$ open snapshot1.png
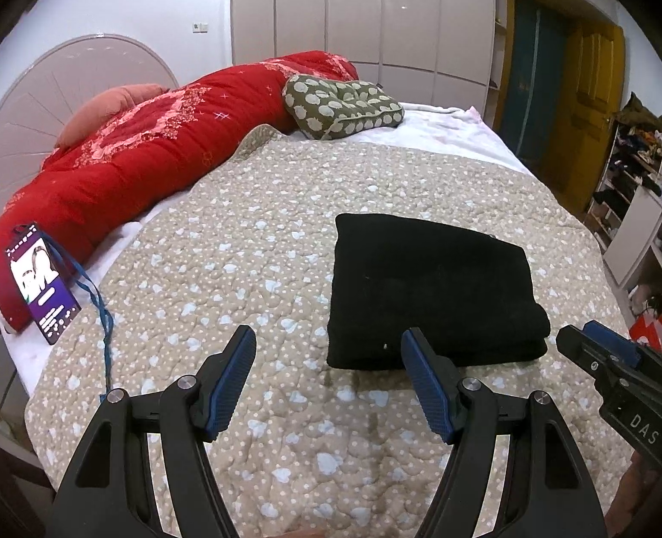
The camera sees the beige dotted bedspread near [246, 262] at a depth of 29 cm.
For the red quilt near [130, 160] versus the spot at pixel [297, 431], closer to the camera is the spot at pixel [297, 431].
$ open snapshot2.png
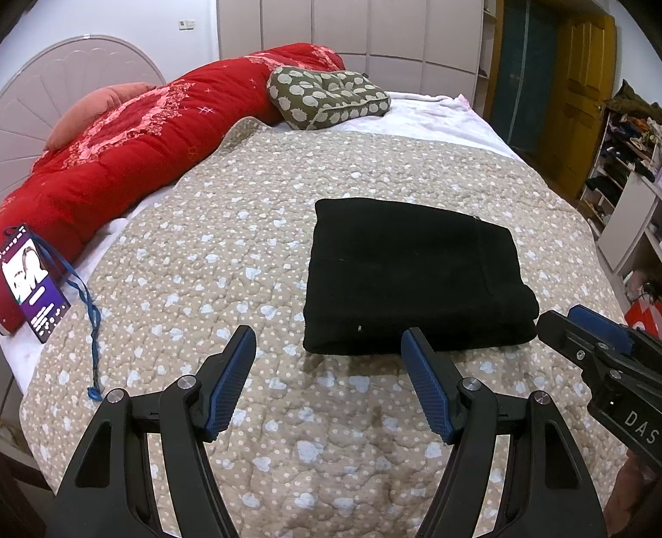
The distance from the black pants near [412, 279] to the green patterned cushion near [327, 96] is 60 cm.
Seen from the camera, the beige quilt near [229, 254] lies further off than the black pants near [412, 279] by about 8 cm.
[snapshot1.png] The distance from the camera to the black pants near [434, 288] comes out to 20 cm.
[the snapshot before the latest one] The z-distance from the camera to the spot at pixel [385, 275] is 21 cm.
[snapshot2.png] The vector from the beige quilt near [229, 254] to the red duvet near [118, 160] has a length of 30 cm.
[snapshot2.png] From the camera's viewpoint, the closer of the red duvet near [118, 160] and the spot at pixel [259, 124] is the red duvet near [118, 160].
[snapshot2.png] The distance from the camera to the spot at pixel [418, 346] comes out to 10 cm.
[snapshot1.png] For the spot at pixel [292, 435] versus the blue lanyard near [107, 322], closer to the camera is the spot at pixel [292, 435].
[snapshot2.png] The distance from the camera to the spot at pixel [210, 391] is 7 cm.
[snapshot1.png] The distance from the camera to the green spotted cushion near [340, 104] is 59 cm.
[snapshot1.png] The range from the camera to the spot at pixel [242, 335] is 11 cm.
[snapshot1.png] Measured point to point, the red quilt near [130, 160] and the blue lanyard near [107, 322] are 28 cm apart.
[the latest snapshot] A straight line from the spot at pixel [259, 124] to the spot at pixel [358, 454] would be 68 cm long.
